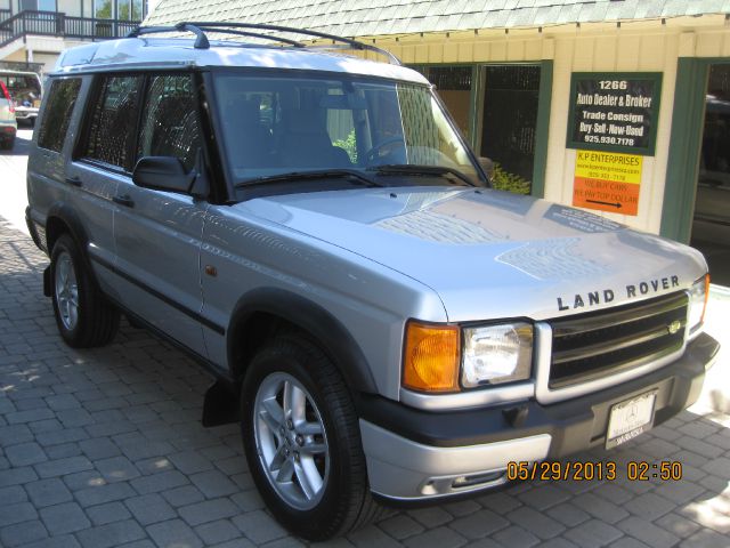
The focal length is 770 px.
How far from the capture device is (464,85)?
9570 mm

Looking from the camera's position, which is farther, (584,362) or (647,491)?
(647,491)

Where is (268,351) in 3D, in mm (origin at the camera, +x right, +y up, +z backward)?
(-410, -328, -3277)

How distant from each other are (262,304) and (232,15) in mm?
11336

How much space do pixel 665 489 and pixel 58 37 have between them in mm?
41636

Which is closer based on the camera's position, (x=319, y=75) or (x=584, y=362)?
(x=584, y=362)

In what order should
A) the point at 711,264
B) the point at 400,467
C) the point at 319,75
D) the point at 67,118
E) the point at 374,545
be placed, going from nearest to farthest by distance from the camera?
the point at 400,467
the point at 374,545
the point at 319,75
the point at 67,118
the point at 711,264

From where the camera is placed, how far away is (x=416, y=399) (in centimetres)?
268

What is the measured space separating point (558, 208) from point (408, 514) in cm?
177

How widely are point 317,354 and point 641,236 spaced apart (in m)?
1.73

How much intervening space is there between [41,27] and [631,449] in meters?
42.0

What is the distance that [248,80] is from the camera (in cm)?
388

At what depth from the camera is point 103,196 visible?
4805 millimetres

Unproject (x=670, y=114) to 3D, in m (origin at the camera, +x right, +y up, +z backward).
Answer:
(2.87, 1.50, -7.24)

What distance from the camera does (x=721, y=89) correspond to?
7129 millimetres

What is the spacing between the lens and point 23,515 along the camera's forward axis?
3.44m

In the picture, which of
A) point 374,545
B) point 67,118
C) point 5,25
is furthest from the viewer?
point 5,25

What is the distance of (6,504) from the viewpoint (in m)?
3.53

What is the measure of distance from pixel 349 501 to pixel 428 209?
1.39 metres

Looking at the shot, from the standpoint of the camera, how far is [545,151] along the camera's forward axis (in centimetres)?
848

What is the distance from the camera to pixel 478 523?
352cm

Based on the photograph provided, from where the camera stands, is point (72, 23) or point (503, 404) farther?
point (72, 23)

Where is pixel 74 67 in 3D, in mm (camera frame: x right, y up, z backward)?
(-2093, 1485, -5555)
